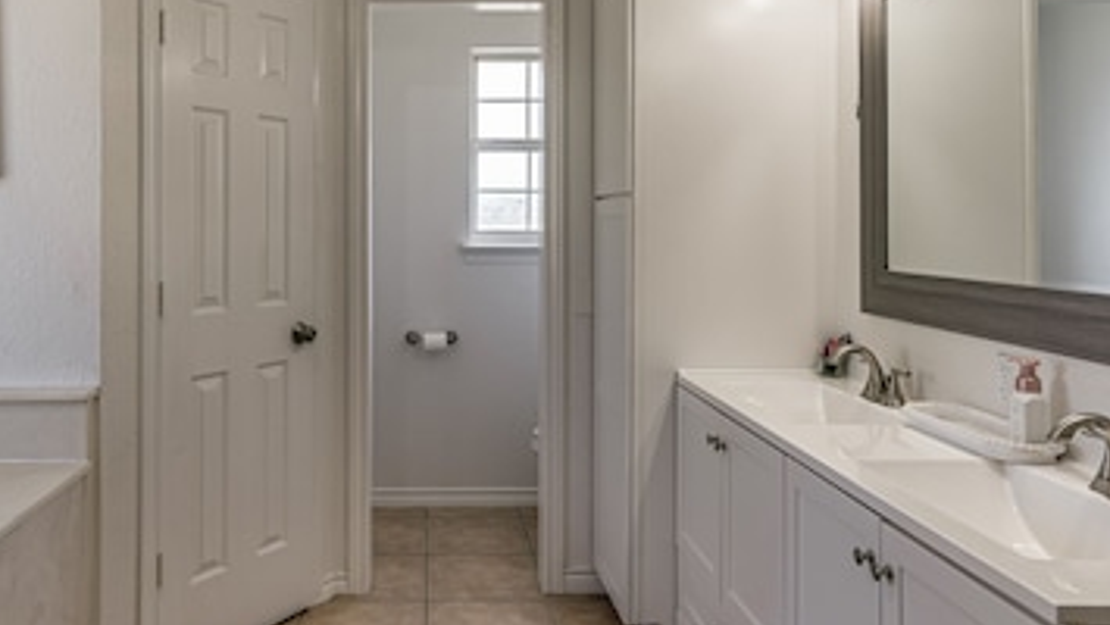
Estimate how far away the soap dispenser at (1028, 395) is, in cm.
148.1
